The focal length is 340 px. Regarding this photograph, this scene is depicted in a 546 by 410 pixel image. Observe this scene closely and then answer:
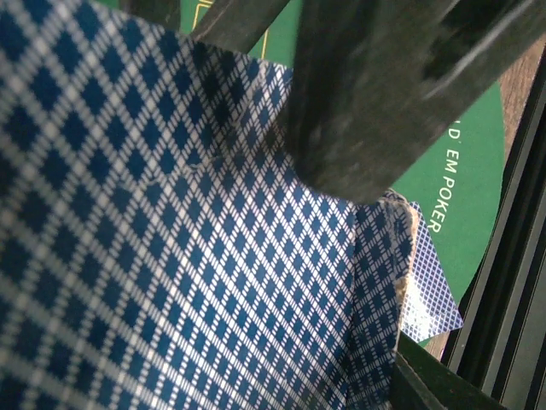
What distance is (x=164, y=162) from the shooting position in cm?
4.1

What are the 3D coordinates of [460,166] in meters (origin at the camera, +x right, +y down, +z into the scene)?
(0.150, -0.033, 0.271)

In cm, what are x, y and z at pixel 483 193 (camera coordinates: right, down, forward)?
(16.9, -1.2, 27.1)

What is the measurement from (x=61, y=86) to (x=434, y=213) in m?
0.270

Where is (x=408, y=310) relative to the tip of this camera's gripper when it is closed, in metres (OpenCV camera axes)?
(0.094, 0.039, 0.145)

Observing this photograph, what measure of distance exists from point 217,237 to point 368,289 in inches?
1.31

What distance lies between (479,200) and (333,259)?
25.7cm

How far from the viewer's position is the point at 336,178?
0.156ft

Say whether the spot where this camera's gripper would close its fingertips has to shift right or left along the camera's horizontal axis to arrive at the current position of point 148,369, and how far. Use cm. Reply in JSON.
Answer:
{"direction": "left", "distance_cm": 1.6}

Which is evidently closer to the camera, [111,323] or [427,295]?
[111,323]

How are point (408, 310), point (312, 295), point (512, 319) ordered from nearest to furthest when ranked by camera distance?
point (312, 295)
point (408, 310)
point (512, 319)

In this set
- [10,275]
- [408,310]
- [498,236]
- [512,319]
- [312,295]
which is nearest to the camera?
[10,275]

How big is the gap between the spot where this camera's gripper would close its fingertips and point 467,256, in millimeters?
221

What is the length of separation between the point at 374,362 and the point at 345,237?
2.4 centimetres

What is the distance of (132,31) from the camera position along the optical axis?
0.122ft

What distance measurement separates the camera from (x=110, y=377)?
0.038m

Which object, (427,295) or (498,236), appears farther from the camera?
(498,236)

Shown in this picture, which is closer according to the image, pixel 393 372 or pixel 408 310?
pixel 393 372

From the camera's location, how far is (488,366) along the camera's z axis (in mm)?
252

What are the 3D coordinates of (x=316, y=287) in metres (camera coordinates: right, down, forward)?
(0.007, 0.014, 0.061)

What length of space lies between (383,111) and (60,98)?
0.123 feet

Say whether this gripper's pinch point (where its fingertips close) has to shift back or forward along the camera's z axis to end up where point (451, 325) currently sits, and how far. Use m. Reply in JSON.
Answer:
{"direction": "forward", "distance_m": 0.145}

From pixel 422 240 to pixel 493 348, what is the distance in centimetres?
10.4

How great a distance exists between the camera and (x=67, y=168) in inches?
1.34

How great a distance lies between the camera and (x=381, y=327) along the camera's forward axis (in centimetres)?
6.3

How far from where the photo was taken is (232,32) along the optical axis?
71 mm

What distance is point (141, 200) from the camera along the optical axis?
4.0 centimetres
